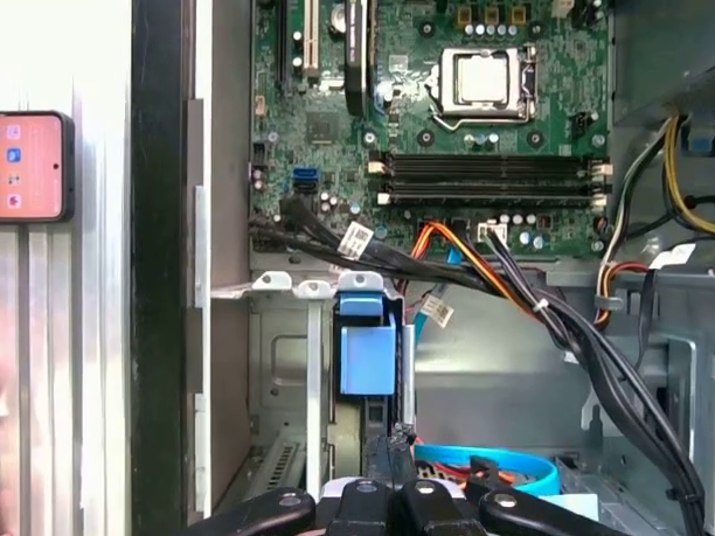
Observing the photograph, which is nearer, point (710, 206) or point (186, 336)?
point (186, 336)

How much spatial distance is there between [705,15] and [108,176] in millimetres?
383

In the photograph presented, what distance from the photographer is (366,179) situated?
0.319 m

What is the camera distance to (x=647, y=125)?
1.051ft

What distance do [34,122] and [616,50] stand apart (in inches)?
16.34

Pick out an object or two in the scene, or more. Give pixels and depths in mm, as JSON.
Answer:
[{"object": "phone", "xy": [26, 167], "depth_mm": 327}]

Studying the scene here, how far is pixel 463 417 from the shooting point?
33.7cm

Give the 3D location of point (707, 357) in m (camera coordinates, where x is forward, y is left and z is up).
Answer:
(0.222, -0.171, -0.044)

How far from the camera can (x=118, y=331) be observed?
0.339 meters

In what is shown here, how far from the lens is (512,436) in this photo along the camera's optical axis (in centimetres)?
33.7

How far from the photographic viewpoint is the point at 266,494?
108 mm

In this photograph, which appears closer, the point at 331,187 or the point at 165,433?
the point at 165,433

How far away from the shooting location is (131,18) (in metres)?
0.163

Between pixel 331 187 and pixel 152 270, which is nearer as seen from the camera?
pixel 152 270

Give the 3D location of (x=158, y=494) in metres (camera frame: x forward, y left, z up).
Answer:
(0.163, 0.071, -0.081)

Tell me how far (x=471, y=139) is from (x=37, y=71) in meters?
0.319

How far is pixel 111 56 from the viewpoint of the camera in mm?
338

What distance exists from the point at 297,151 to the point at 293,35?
0.077m
